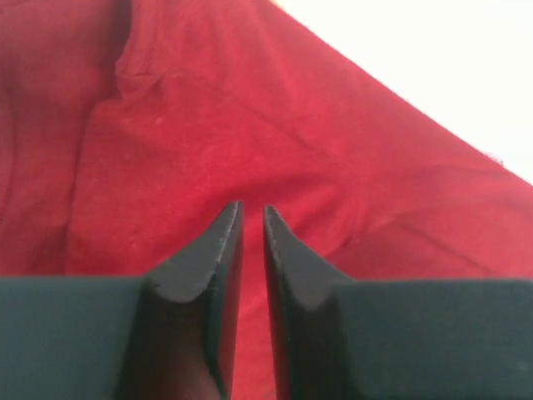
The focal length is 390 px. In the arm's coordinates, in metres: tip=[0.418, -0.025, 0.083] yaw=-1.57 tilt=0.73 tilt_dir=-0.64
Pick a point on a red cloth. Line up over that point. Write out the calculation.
Red cloth: at (129, 92)
Going straight down, the gripper lands at: (193, 165)
Error right in the image: about -0.032 m
Error up in the image: about 0.041 m
Image right, in the arm's axes = (cos(yaw), sin(yaw)) = (cos(-1.57), sin(-1.57)) = (0.001, -1.000)
Image up, in the arm's axes = (-sin(yaw), cos(yaw)) = (1.000, 0.001)
Move = error right * image right + error up * image up = -0.032 * (0.001, -1.000) + 0.041 * (1.000, 0.001) = (0.041, 0.032) m
Target = tip + move = (0.418, -0.025) + (0.041, 0.032) = (0.459, 0.007) m
Length of the move = sqrt(0.041^2 + 0.032^2) = 0.052 m
Lined up already (within 0.02 m)? 0.052 >= 0.02, so no
